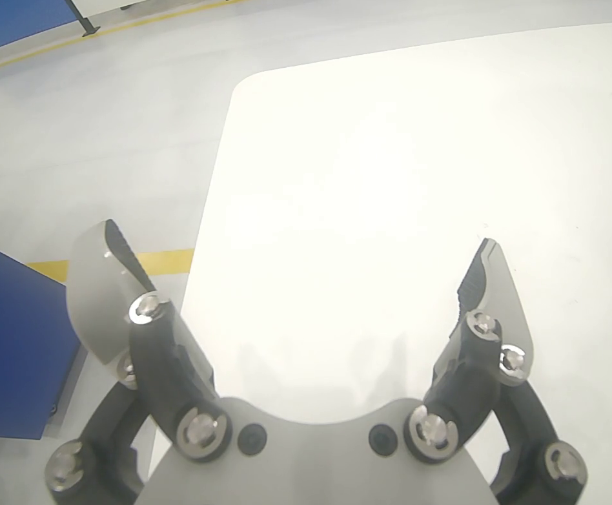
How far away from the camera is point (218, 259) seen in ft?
1.08

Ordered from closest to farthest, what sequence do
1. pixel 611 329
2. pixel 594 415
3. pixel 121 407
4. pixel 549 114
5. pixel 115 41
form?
pixel 121 407, pixel 594 415, pixel 611 329, pixel 549 114, pixel 115 41

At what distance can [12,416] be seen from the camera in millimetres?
814

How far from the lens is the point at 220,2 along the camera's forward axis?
2537mm

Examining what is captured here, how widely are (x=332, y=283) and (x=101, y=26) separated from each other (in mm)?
4051

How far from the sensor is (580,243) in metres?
0.26

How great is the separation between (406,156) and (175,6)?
353.8 centimetres

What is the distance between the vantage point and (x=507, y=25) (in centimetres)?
154.1

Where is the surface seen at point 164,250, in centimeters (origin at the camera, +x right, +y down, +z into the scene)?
(-55.9, -1.0, 124.8)

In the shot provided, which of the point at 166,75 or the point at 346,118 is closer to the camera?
the point at 346,118

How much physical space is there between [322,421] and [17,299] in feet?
3.15

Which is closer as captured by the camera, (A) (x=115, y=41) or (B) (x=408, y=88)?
(B) (x=408, y=88)

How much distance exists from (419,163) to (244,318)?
0.25m

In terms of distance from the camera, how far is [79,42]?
9.116 feet

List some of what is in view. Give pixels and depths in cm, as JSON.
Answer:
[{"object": "table", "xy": [405, 143], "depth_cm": 36.1}]

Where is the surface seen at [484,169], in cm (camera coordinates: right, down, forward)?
(19.5, -9.0, 32.0)

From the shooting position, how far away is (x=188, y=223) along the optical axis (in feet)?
4.25

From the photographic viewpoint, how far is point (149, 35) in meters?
2.47
